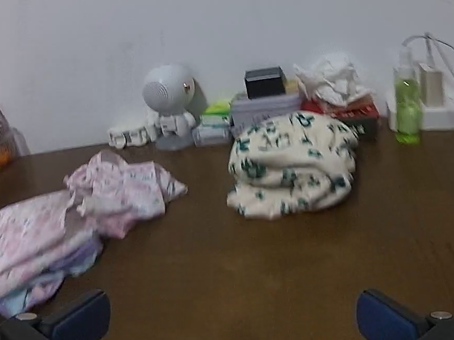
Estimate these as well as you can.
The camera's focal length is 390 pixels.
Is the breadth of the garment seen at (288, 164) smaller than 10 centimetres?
No.
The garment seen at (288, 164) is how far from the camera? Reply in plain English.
It's 36.3 centimetres away.
